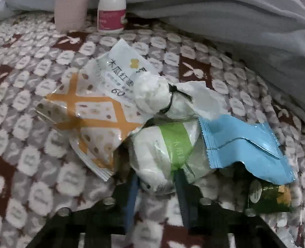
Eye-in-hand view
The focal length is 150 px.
Depth of the heaped grey-blue quilt near 243,27 from the viewer? Report lengths in millimetres. Just the number. -> 152
Measure the heaped grey-blue quilt near 243,27 to pixel 165,170, straight line. Report lengths in millimetres. Just the number. -> 217
Could you tell me how far apart the crumpled white tissue near 151,95 and the pink label near 111,20 really are? Report lengths in millimetres. Just the number. -> 184
what is distance of the orange-crossed wrapper near 90,116 to the camera
Report lengths in millimetres. Just the number. -> 108
